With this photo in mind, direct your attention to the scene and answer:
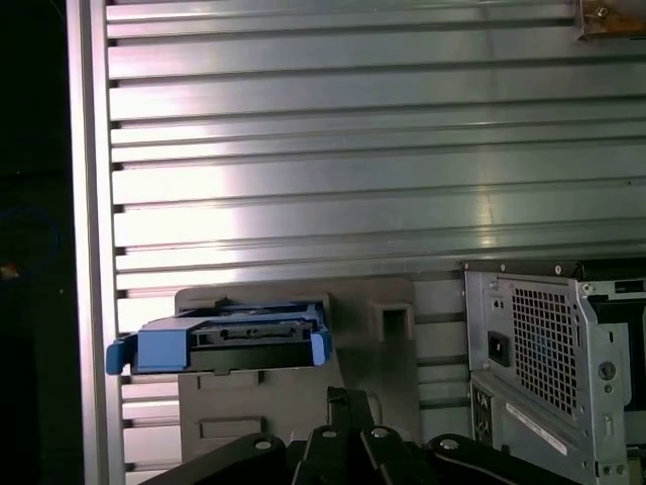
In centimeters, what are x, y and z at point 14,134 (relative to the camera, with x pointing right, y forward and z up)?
(-91.0, 116.4, 33.2)

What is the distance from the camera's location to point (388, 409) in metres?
0.363

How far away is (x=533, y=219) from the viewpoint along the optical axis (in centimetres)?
37.8

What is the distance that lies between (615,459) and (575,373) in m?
0.042

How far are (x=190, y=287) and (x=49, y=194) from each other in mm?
1057

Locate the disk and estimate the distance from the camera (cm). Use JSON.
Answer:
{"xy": [233, 338], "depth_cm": 21.6}

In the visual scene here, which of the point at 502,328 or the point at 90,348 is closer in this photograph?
the point at 502,328

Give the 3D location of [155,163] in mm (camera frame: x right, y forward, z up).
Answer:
(-158, 375, 79)

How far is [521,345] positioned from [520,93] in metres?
0.242

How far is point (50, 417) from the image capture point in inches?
44.49

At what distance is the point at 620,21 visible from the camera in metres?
0.376

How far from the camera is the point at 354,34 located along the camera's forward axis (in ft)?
1.246

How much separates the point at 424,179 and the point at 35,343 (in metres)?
1.246

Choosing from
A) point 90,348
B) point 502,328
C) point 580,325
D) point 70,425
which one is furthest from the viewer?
point 70,425

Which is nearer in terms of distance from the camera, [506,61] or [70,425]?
[506,61]

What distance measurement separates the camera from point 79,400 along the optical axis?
1.134 meters

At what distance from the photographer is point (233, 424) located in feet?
1.149

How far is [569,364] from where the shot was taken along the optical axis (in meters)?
0.226
